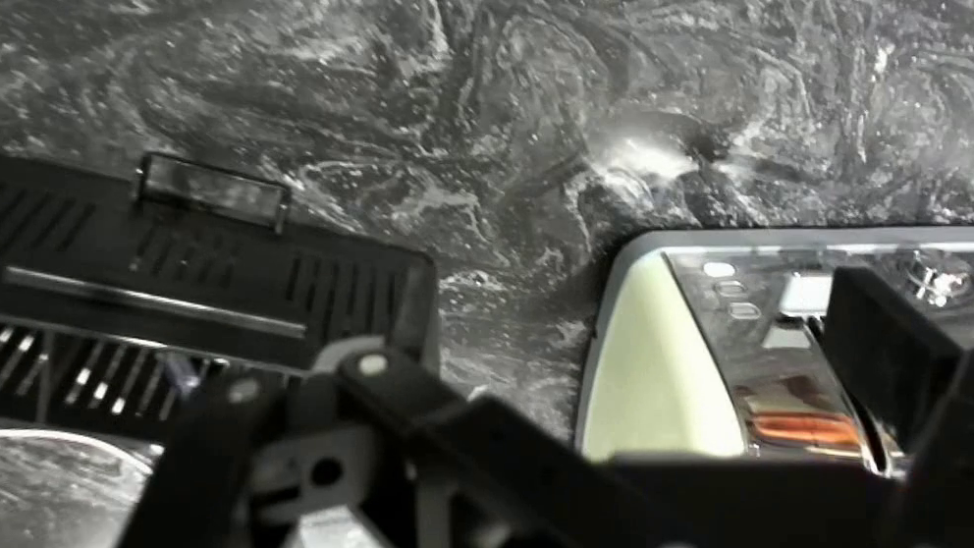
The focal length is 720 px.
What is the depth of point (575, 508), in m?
0.077
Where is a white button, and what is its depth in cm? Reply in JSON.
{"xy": [718, 269], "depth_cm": 38.5}
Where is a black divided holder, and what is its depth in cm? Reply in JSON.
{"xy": [72, 289], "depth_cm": 29.4}
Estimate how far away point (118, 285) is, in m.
0.300
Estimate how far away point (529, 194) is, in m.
0.399
